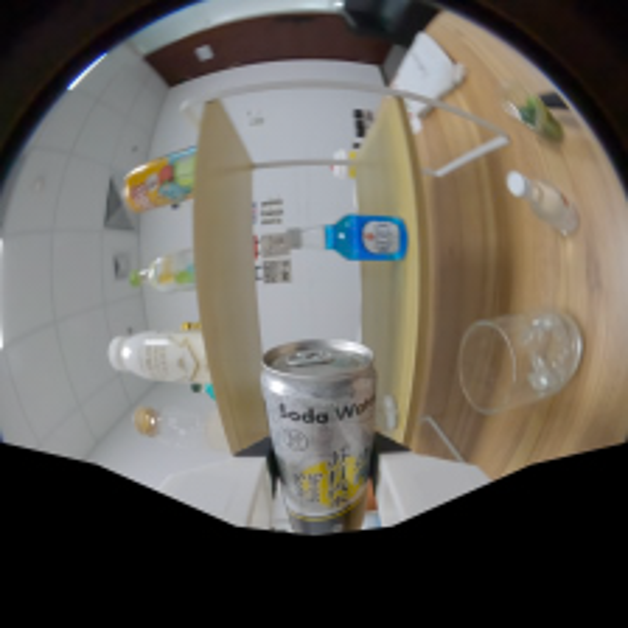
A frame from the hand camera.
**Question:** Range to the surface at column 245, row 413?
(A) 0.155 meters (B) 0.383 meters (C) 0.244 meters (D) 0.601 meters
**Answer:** C

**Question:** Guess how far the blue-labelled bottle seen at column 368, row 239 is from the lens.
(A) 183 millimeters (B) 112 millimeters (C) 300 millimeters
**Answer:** A

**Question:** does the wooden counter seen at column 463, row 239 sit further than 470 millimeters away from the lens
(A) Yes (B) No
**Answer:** B

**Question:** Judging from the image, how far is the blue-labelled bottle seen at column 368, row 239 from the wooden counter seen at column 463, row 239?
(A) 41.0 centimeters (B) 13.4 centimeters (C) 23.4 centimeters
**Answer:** C

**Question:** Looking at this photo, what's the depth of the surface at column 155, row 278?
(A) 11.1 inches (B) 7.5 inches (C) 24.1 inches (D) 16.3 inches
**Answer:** B

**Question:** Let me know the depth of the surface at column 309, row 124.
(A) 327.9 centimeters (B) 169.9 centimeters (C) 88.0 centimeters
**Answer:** B

